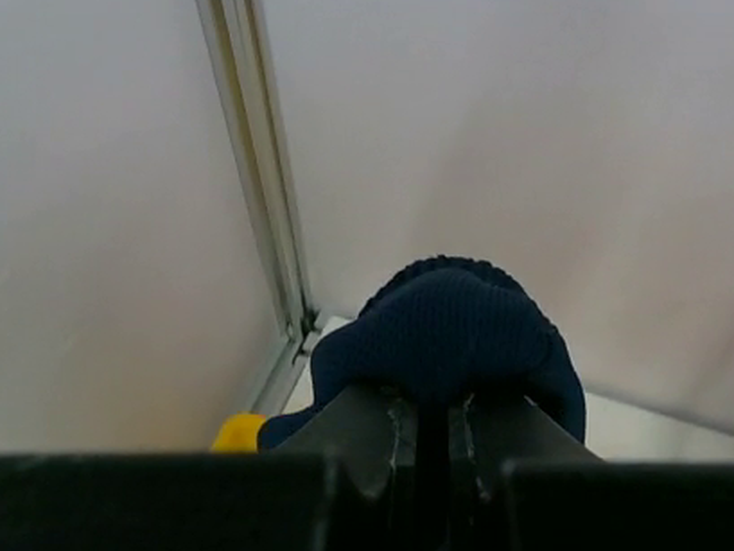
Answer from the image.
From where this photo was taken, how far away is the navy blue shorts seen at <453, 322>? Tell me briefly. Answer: The distance from the camera to the navy blue shorts seen at <453, 322> is 4.1 inches.
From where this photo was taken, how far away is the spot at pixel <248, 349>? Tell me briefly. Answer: The distance from the camera to the spot at pixel <248, 349> is 27.6 inches.
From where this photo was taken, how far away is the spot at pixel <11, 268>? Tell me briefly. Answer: The distance from the camera to the spot at pixel <11, 268> is 15.0 inches.
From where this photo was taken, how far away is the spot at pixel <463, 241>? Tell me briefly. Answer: The distance from the camera to the spot at pixel <463, 241> is 23.1 inches.
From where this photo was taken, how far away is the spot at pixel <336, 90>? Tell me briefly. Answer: The distance from the camera to the spot at pixel <336, 90> is 20.1 inches.
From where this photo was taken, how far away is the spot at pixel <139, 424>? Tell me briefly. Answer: The distance from the camera to the spot at pixel <139, 424> is 21.6 inches.
